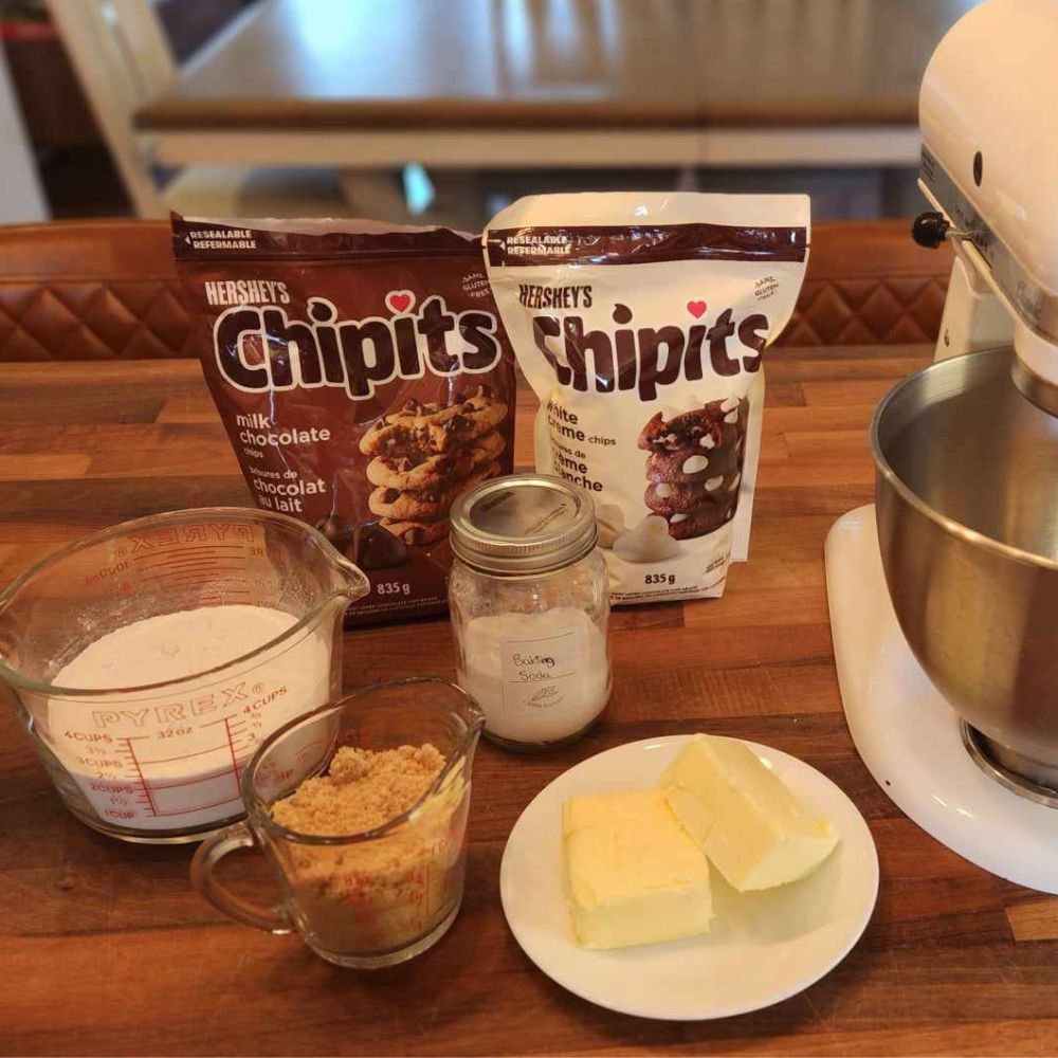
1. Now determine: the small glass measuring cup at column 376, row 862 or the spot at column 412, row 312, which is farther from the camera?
The spot at column 412, row 312.
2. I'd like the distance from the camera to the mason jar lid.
About 80.1 centimetres.
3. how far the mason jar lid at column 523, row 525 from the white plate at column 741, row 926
About 21.5 centimetres.
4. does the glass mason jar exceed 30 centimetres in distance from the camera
Yes.
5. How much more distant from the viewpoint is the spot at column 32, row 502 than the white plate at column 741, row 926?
About 33.0 centimetres.
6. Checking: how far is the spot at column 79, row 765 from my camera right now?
About 75.9 centimetres.
